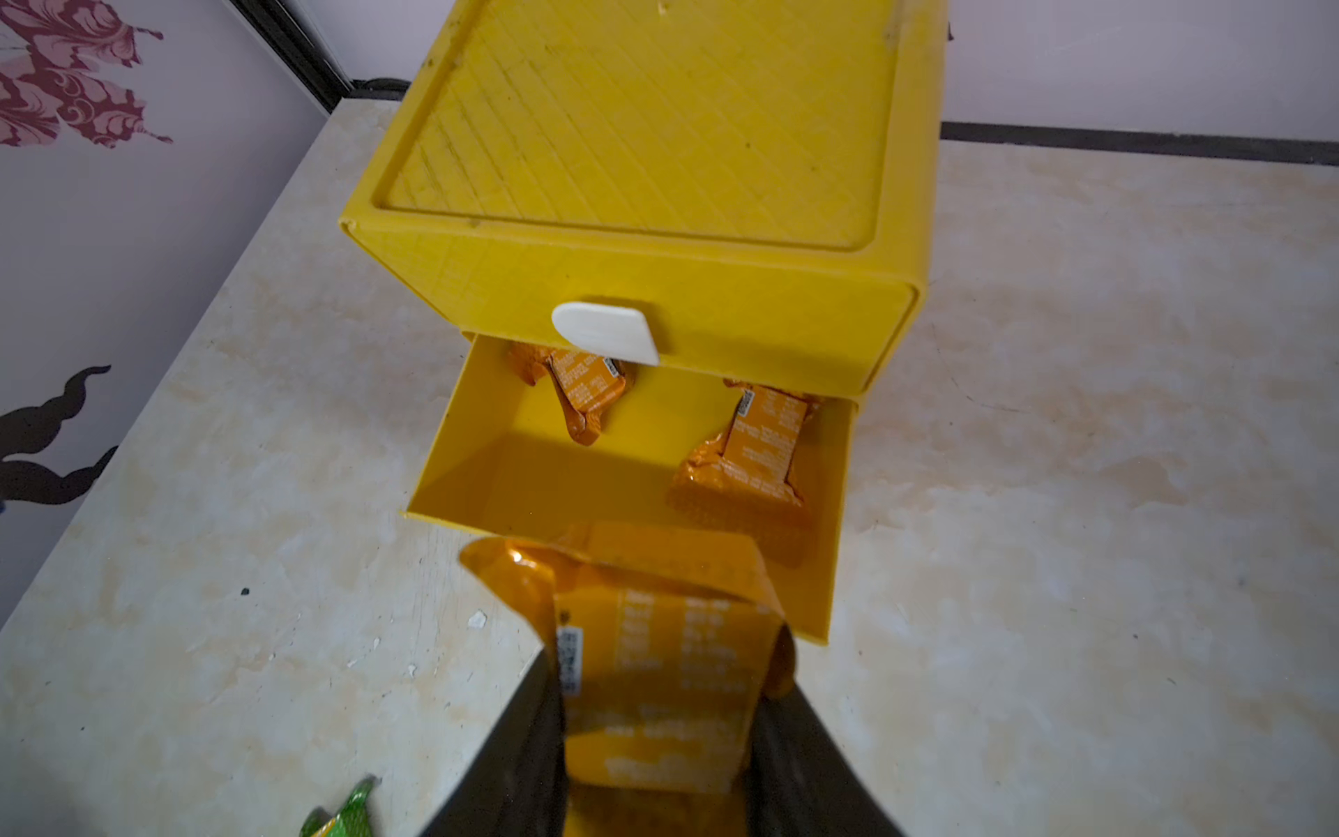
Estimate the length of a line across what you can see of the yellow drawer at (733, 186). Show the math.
True size ≈ 18.5 cm
Edges: (373, 160), (933, 201)
Size in pixels = √((933 - 373)² + (201 - 160)²) = 561 px
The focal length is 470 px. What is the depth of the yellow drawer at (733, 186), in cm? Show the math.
Distance from the camera = focal length × true size / size in pixels = 470 × 18.5 / 561 = 15.5 cm
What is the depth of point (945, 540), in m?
0.291
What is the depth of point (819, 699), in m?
0.277
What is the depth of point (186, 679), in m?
0.362
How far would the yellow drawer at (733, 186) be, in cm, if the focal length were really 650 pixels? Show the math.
Distance from the camera = focal length × true size / size in pixels = 650 × 18.5 / 561 = 21.4 cm
